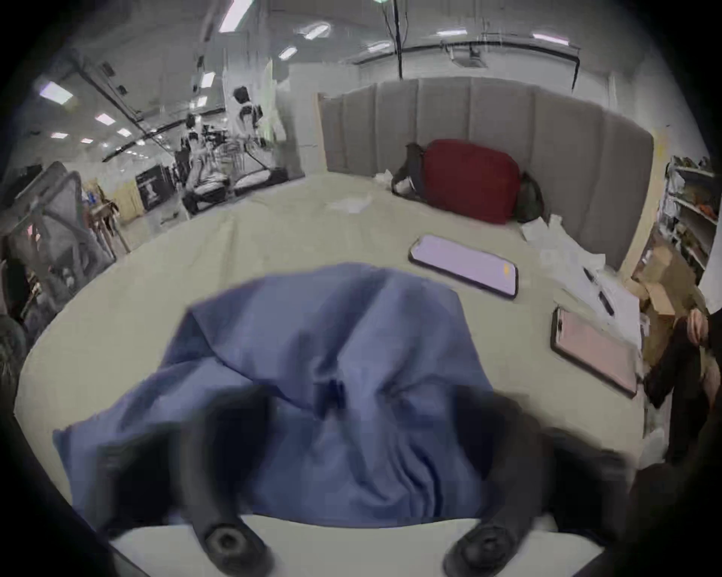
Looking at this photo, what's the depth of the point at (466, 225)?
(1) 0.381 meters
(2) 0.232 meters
1

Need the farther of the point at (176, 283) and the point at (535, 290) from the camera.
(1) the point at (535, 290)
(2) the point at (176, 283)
2

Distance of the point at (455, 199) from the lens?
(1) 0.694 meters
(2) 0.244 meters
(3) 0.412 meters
3

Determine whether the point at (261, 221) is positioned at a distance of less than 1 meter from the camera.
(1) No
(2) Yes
2

